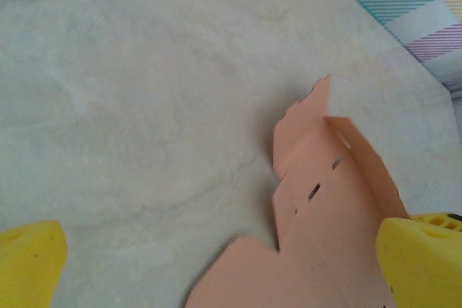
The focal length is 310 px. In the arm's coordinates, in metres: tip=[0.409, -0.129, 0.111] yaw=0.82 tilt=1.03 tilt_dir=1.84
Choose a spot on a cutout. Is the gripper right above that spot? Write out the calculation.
Cutout: pixel (316, 188)
Where the gripper would land: (101, 237)
Gap right in the picture: about 0.183 m
Gap up in the picture: about 0.040 m
Picture right, in the arm's axes = (cos(yaw), sin(yaw)) = (cos(0.82), sin(0.82)) = (0.682, 0.731)
Picture up, in the arm's axes = (-sin(yaw), cos(yaw)) = (-0.731, 0.682)
Move = gap right * picture right + gap up * picture up = 0.183 * (0.682, 0.731) + 0.040 * (-0.731, 0.682) = (0.096, 0.161) m
New position = tip + move = (0.409, -0.129) + (0.096, 0.161) = (0.505, 0.032) m
Distance to move = sqrt(0.096^2 + 0.161^2) = 0.187 m
Lined up (within 0.02 m)? 0.187 >= 0.02, so no
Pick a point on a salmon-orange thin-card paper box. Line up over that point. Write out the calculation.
Salmon-orange thin-card paper box: pixel (336, 193)
Where the gripper would land: (101, 237)
Gap right in the picture: about 0.216 m
Gap up in the picture: about 0.037 m
Picture right, in the arm's axes = (cos(yaw), sin(yaw)) = (cos(0.82), sin(0.82)) = (0.682, 0.731)
Picture up, in the arm's axes = (-sin(yaw), cos(yaw)) = (-0.731, 0.682)
Move = gap right * picture right + gap up * picture up = 0.216 * (0.682, 0.731) + 0.037 * (-0.731, 0.682) = (0.120, 0.183) m
New position = tip + move = (0.409, -0.129) + (0.120, 0.183) = (0.529, 0.054) m
Distance to move = sqrt(0.120^2 + 0.183^2) = 0.219 m
Lined up before the move (within 0.02 m)? 0.219 >= 0.02, so no
